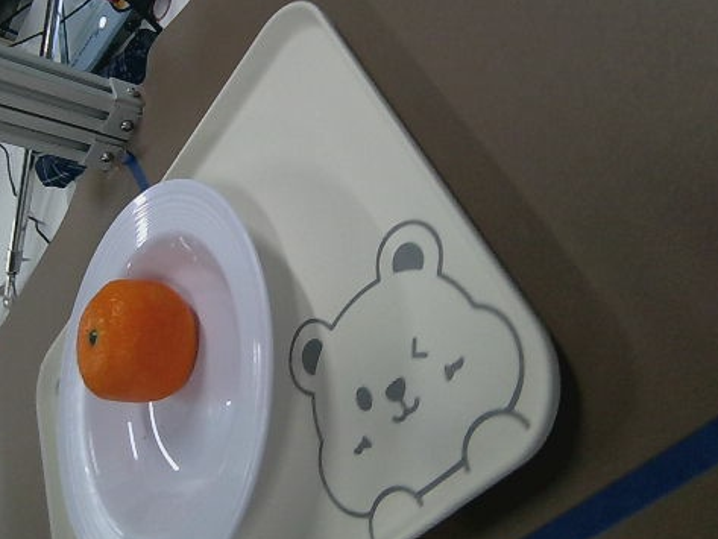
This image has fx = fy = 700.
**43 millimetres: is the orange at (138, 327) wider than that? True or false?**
True.

